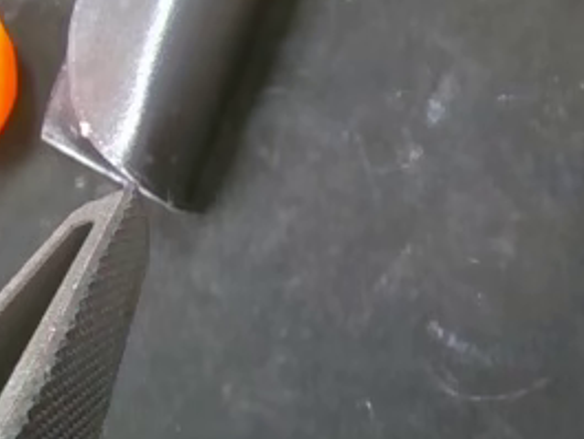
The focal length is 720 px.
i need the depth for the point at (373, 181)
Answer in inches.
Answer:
It's roughly 9.5 inches from the lens.
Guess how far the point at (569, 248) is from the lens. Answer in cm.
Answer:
Roughly 21.6 centimetres from the viewpoint.
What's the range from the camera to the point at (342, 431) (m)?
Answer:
Approximately 0.226 metres.
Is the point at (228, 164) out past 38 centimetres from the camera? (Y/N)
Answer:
N.
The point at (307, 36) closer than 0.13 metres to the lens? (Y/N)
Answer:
N.
